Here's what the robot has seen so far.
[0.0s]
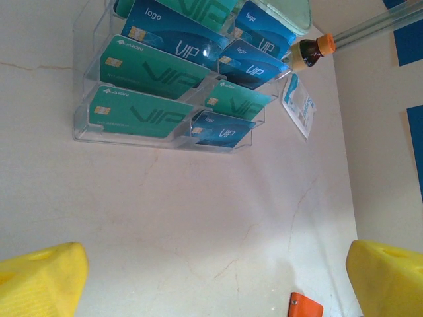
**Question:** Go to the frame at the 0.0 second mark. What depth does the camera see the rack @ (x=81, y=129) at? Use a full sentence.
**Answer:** Relative to the camera, the rack @ (x=81, y=129) sits at a depth of 20.3 centimeters.

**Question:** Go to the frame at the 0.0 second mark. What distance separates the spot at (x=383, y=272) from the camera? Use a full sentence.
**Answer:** From the lens, the spot at (x=383, y=272) is about 7.4 centimeters away.

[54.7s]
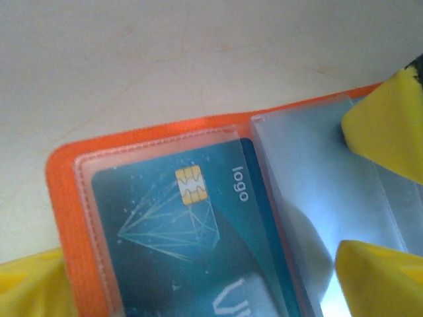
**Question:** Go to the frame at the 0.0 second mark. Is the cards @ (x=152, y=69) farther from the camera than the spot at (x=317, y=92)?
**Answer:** No

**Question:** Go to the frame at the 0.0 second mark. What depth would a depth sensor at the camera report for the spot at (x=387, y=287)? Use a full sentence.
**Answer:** The spot at (x=387, y=287) is at a depth of 7.2 centimeters.

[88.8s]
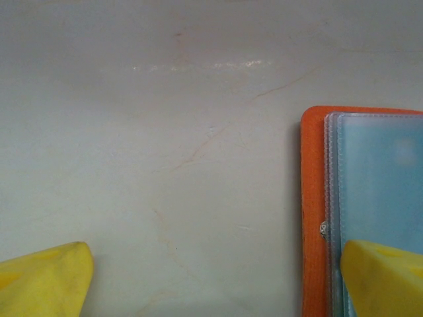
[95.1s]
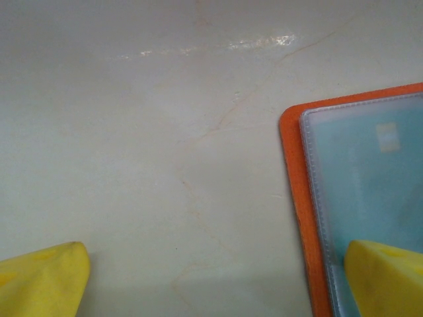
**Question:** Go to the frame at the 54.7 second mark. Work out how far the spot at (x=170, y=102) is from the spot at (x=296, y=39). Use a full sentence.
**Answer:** The 3D distance between the spot at (x=170, y=102) and the spot at (x=296, y=39) comes to 6.2 centimeters.

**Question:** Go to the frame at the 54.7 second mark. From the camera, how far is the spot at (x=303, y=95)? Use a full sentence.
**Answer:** The picture puts the spot at (x=303, y=95) at a depth of 11.2 centimeters.

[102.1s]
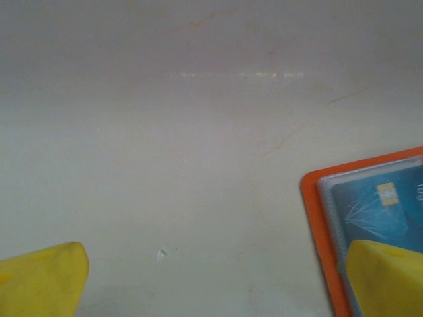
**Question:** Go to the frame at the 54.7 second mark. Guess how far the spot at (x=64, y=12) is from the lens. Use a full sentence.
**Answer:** The distance from the camera to the spot at (x=64, y=12) is 9.9 centimeters.

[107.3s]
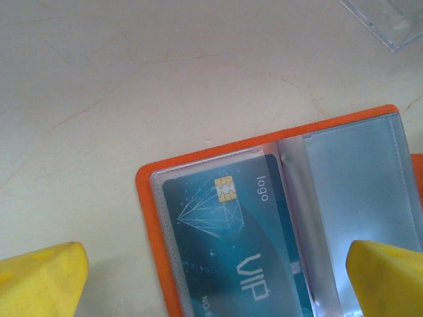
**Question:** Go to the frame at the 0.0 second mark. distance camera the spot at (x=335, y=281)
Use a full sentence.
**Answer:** The estimated depth of the spot at (x=335, y=281) from the camera is 50.3 centimeters.

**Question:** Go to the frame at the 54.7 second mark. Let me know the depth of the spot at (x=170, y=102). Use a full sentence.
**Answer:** The distance from the camera to the spot at (x=170, y=102) is 10.3 centimeters.

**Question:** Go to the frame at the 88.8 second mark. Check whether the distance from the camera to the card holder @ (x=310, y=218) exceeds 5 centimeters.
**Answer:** Yes

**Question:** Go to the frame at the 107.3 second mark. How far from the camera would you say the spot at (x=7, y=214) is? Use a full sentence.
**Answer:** From the look of it, the spot at (x=7, y=214) is 11.3 centimeters from the camera.

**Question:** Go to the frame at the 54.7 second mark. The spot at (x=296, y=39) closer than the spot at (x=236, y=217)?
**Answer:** No

